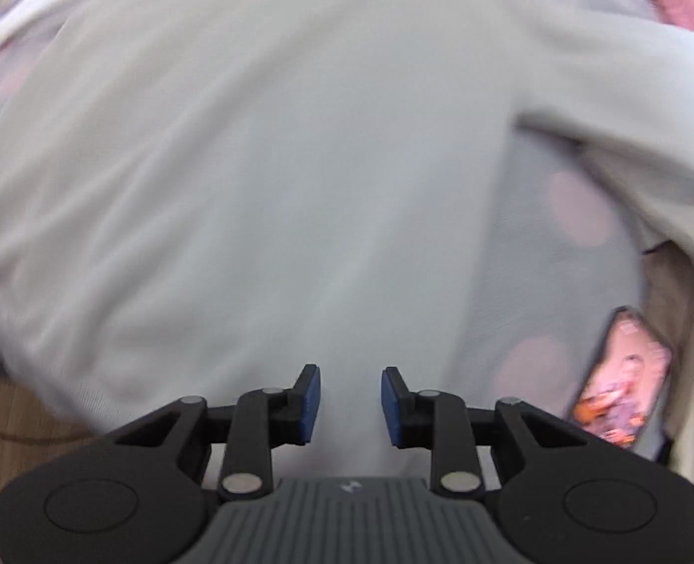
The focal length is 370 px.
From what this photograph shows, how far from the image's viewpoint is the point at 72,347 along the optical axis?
207 mm

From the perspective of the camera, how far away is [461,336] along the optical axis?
0.757 feet

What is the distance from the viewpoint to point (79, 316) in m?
0.215

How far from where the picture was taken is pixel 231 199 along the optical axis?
243mm

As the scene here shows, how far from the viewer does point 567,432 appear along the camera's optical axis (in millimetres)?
69

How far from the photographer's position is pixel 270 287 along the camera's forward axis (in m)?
0.229

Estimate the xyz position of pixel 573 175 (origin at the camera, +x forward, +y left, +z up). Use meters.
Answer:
(0.274, -0.199, 0.095)

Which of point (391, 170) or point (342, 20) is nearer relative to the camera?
point (391, 170)

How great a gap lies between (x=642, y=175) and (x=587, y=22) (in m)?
0.203

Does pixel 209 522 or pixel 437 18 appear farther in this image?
pixel 437 18

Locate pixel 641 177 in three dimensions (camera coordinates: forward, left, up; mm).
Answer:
(238, -256, 92)

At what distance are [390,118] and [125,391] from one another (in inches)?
10.89

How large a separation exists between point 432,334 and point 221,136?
210 millimetres

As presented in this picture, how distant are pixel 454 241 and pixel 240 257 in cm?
14.3

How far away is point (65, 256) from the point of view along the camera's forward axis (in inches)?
8.89

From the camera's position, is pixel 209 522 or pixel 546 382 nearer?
pixel 209 522

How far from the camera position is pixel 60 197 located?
0.238 meters

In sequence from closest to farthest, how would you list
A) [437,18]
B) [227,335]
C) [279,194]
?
[227,335] → [279,194] → [437,18]

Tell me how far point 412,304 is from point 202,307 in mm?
133

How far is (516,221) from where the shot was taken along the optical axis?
0.257 m

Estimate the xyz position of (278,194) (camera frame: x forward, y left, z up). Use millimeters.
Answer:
(246, 47, 59)

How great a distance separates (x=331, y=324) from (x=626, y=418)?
23.7cm

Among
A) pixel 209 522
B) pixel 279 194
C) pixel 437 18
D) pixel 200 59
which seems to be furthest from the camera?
pixel 437 18
